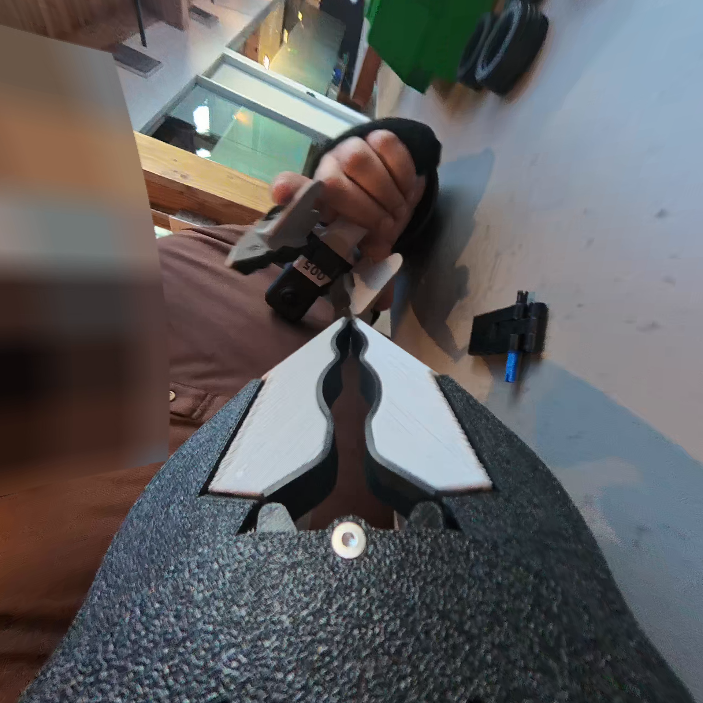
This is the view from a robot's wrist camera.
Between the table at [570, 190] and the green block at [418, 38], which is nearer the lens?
table
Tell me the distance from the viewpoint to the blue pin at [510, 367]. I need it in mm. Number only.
147
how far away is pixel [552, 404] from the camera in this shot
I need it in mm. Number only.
131
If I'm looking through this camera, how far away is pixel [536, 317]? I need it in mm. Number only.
143
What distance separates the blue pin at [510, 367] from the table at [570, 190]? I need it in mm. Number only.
94
